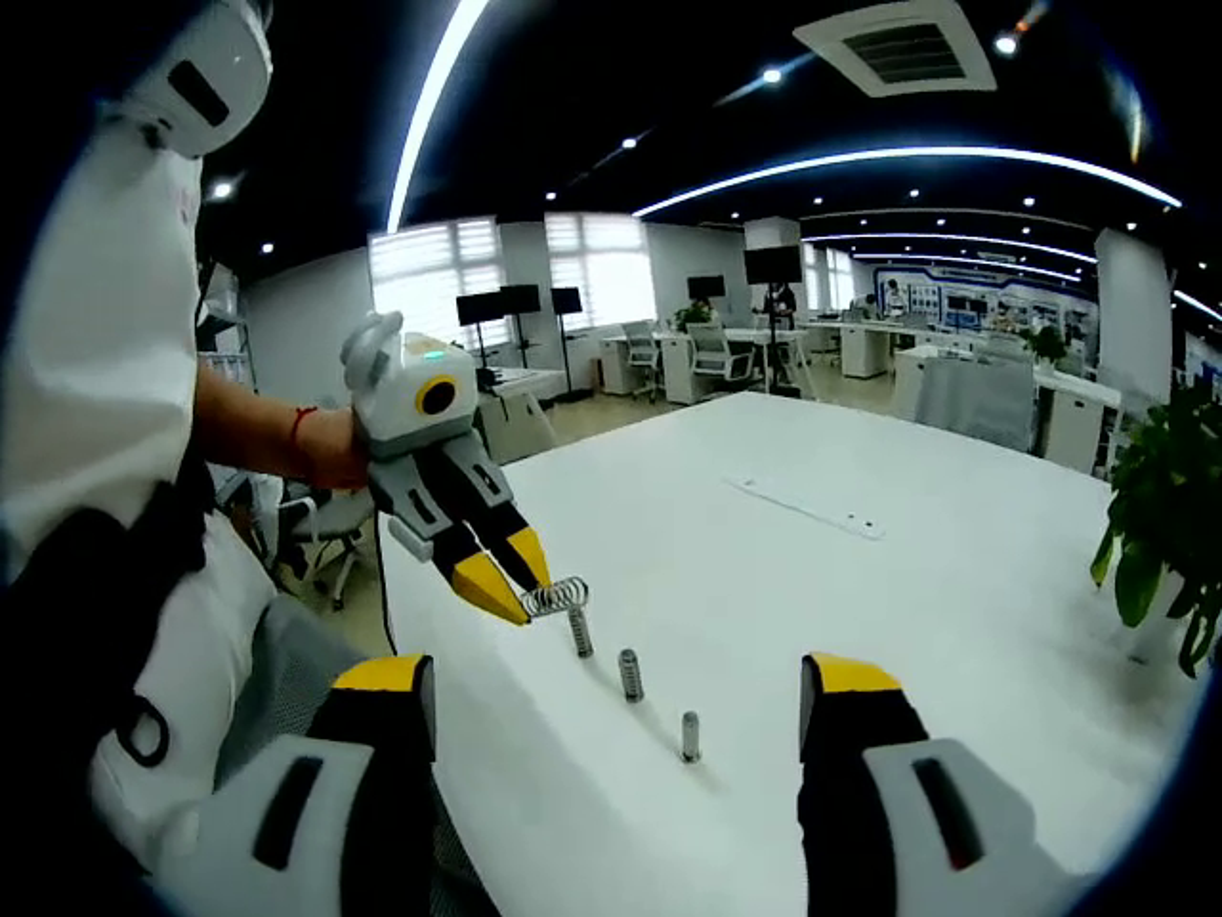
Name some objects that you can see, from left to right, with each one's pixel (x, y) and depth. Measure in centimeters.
- gray office chair: [342, 516]; 166.7 cm
- black monitor: [476, 308]; 407.9 cm
- white desk: [514, 425]; 321.6 cm
- black monitor: [516, 298]; 434.4 cm
- black monitor: [564, 300]; 473.9 cm
- small metal pin: [581, 631]; 36.6 cm
- small metal pin: [631, 673]; 30.6 cm
- gray office chair: [644, 354]; 460.1 cm
- small metal pin: [690, 753]; 24.9 cm
- green potted plant: [697, 312]; 426.5 cm
- black monitor: [699, 287]; 549.3 cm
- gray office chair: [713, 354]; 379.7 cm
- black monitor: [764, 266]; 329.7 cm
- white cabinet: [863, 352]; 460.4 cm

